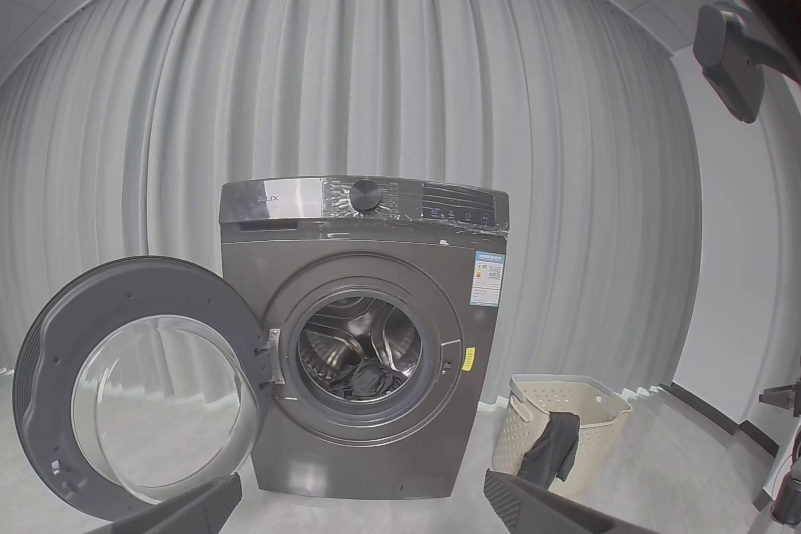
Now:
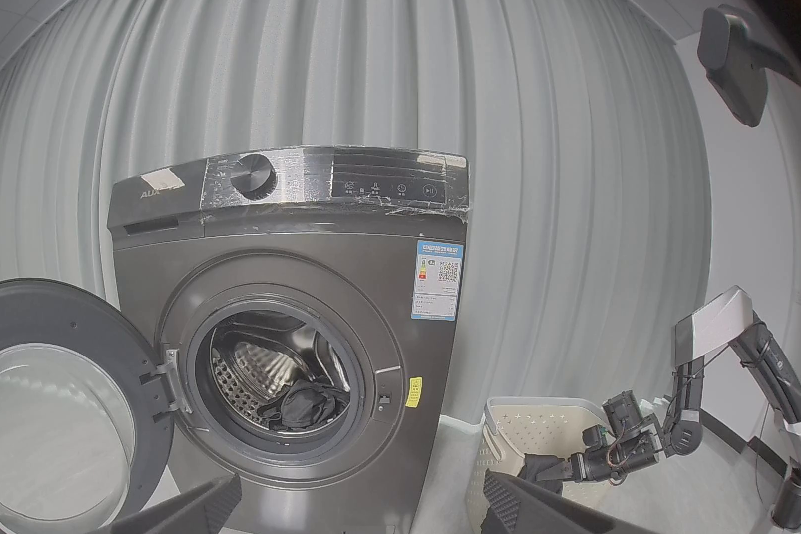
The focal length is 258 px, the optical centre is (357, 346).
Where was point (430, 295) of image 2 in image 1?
[483, 289]
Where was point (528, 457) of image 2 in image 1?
[553, 414]
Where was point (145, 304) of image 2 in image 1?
[256, 290]
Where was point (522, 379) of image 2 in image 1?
[532, 365]
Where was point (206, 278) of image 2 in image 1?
[316, 271]
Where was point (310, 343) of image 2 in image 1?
[363, 331]
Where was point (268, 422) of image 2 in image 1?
[342, 392]
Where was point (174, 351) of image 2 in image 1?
[276, 330]
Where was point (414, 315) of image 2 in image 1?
[472, 302]
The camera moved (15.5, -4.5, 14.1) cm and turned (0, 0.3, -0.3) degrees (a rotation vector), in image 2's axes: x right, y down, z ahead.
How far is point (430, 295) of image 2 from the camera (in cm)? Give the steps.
In image 1: (483, 289)
Lens distortion: too large to triangulate
Depth ≈ 36.0 cm
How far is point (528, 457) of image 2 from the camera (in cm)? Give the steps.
In image 1: (553, 414)
Lens distortion: too large to triangulate
Depth ≈ 42.5 cm
